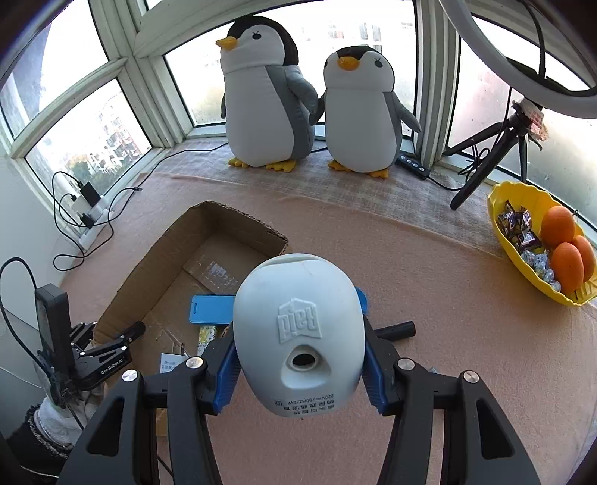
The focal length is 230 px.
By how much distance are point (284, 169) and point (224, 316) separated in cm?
27.7

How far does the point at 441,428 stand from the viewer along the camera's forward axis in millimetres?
149

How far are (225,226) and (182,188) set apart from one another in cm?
21.8

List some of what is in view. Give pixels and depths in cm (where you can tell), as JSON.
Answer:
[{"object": "black cylinder", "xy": [396, 331], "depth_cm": 20.5}, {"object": "yellow bowl", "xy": [521, 265]}, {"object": "tripod", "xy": [493, 157]}]

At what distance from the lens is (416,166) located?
33.9cm

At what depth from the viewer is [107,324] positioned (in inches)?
8.74

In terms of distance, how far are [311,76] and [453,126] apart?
0.273 metres

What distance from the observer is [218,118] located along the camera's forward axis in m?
0.544

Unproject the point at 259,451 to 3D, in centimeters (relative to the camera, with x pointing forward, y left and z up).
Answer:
(16.9, 4.0, -19.4)

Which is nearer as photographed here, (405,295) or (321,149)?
(405,295)

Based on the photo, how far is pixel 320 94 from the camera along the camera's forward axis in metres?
0.308

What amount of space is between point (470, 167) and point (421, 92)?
6.21 inches

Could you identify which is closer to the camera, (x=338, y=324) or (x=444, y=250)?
(x=338, y=324)

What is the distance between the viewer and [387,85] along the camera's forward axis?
0.230 meters

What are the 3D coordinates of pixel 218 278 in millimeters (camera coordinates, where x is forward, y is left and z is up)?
(283, 104, -25)

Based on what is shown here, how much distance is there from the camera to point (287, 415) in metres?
0.081

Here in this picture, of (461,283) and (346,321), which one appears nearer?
(346,321)

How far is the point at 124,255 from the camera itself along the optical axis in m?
0.362
